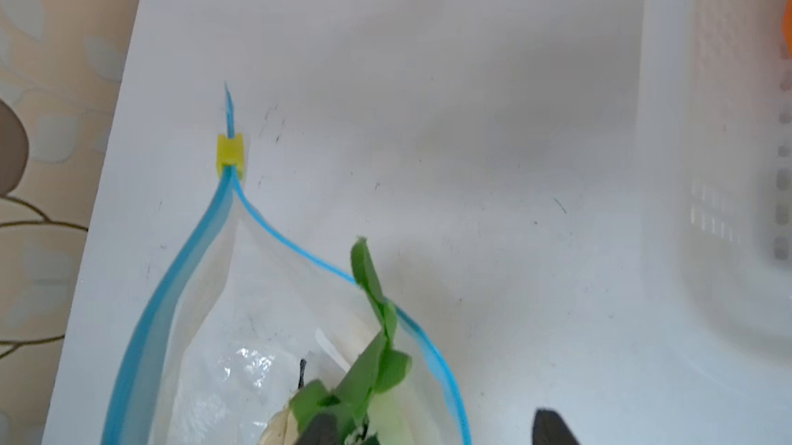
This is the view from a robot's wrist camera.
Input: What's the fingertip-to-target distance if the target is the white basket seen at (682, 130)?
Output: Approx. 13.3 centimeters.
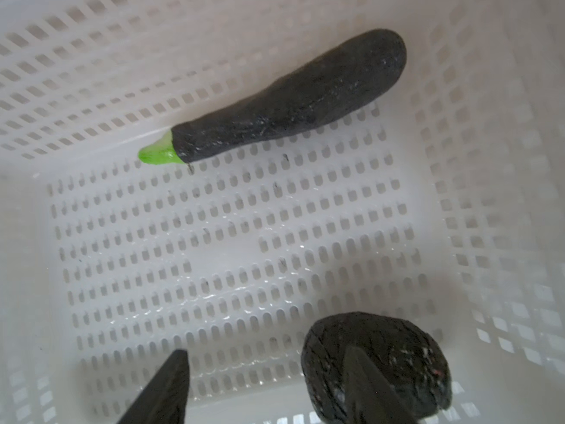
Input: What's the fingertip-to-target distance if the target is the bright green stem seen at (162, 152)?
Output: Approx. 13.3 centimeters.
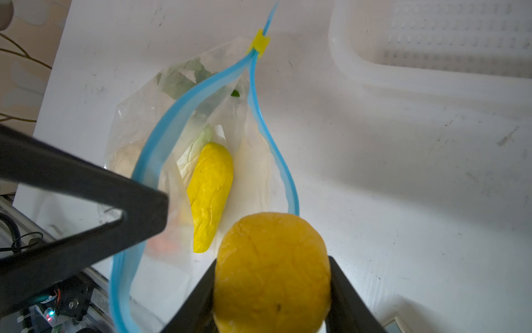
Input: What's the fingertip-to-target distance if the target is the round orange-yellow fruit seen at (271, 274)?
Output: Approx. 3.1 centimeters.
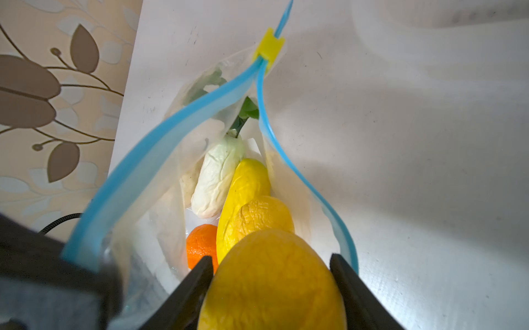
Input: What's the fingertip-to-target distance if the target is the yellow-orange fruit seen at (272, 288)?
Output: Approx. 2.7 centimeters.
